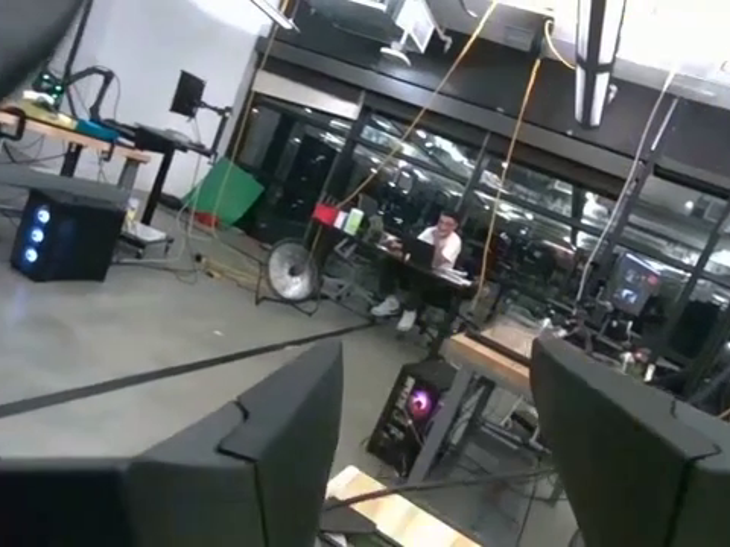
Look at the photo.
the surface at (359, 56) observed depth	494 centimetres
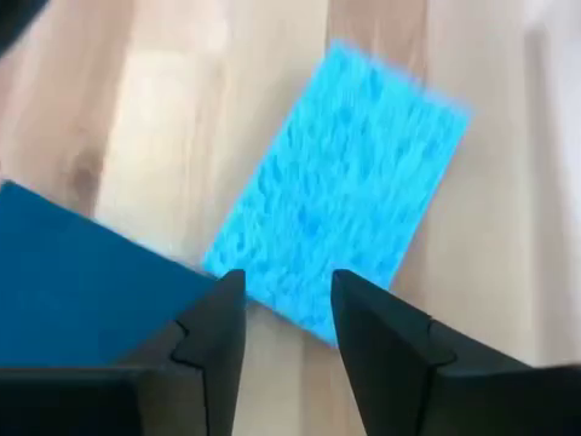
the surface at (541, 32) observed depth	19 centimetres
